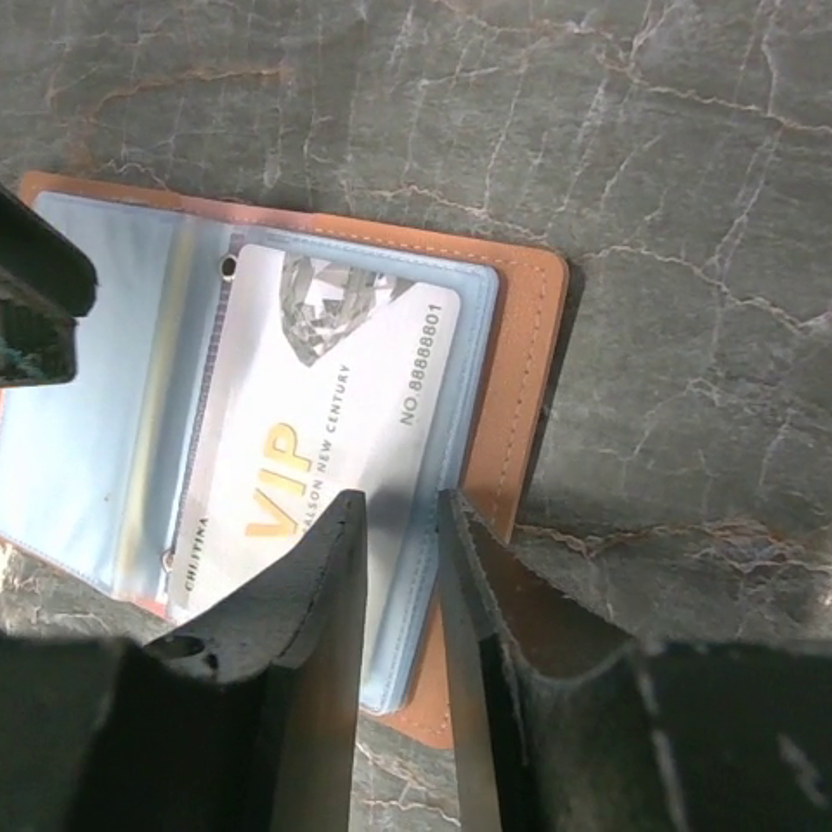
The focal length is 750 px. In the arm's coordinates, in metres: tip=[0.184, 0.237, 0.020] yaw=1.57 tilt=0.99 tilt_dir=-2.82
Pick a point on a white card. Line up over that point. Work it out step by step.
White card: at (338, 330)
Where the gripper would land: (415, 502)
Error right in the picture ≈ -0.017 m
Error up in the picture ≈ 0.036 m
Picture right, in the arm's axes = (cos(yaw), sin(yaw)) = (cos(1.57), sin(1.57)) = (0.001, 1.000)
Picture up, in the arm's axes = (-sin(yaw), cos(yaw)) = (-1.000, 0.001)
Move = error right × picture right + error up × picture up = -0.017 × (0.001, 1.000) + 0.036 × (-1.000, 0.001) = (-0.036, -0.017) m
New position = tip + move = (0.184, 0.237) + (-0.036, -0.017) = (0.148, 0.220) m
Distance to move = √((-0.036)² + (-0.017)²) = 0.040 m
Lined up already (within 0.02 m)? 0.040 ≥ 0.02, so no
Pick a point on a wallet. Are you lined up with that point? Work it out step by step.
Wallet: at (527, 269)
Where the gripper would land: (415, 502)
Error right in the picture ≈ 0.024 m
Error up in the picture ≈ 0.046 m
Picture right, in the arm's axes = (cos(yaw), sin(yaw)) = (cos(1.57), sin(1.57)) = (0.001, 1.000)
Picture up, in the arm's axes = (-sin(yaw), cos(yaw)) = (-1.000, 0.001)
Move = error right × picture right + error up × picture up = 0.024 × (0.001, 1.000) + 0.046 × (-1.000, 0.001) = (-0.046, 0.024) m
New position = tip + move = (0.184, 0.237) + (-0.046, 0.024) = (0.138, 0.261) m
Distance to move = √((-0.046)² + 0.024²) = 0.052 m
Lined up (within 0.02 m)? 0.052 ≥ 0.02, so no
